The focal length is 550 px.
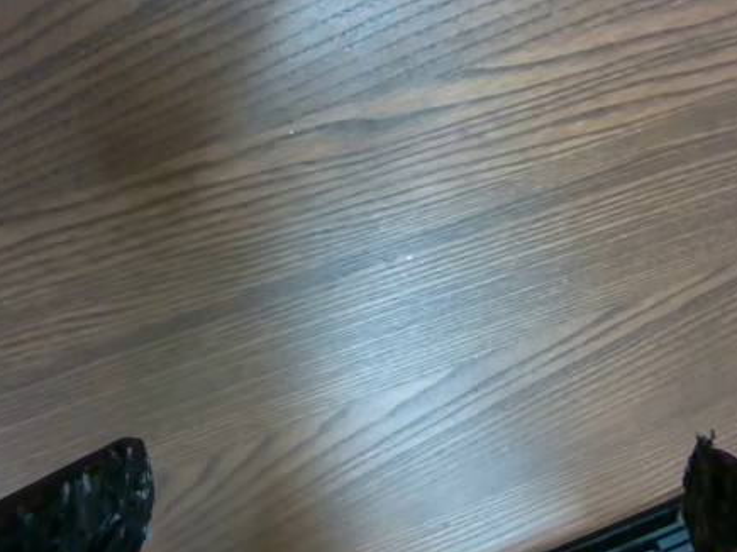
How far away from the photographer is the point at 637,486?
40.9cm

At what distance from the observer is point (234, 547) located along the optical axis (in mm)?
364

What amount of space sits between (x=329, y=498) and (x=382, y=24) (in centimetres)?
28.2

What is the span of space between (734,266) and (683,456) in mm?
164

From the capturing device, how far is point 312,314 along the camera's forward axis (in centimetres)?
30.0

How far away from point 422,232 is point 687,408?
10.04 inches

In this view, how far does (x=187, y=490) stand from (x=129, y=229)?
165 mm

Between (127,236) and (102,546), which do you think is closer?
(102,546)

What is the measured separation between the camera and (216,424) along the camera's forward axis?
12.63 inches

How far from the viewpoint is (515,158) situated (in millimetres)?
279

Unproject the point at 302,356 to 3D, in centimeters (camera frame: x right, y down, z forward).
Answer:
(-3.6, 4.4, 31.0)

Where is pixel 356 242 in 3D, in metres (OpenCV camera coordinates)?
(-0.005, -0.017, 0.286)

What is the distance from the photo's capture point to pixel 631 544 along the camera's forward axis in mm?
411

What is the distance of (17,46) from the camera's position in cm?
23.0

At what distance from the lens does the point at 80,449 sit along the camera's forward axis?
1.028 feet

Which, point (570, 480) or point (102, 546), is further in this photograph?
point (570, 480)

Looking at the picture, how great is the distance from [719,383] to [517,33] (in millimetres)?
295

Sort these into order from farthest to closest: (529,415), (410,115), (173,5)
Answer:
(529,415) → (410,115) → (173,5)

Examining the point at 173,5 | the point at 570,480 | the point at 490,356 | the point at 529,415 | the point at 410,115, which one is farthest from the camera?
the point at 570,480

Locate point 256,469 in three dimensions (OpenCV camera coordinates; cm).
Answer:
(-6.6, 11.7, 33.9)

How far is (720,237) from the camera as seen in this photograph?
321 millimetres

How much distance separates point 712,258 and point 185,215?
0.308 metres

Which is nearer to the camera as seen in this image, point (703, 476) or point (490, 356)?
point (703, 476)
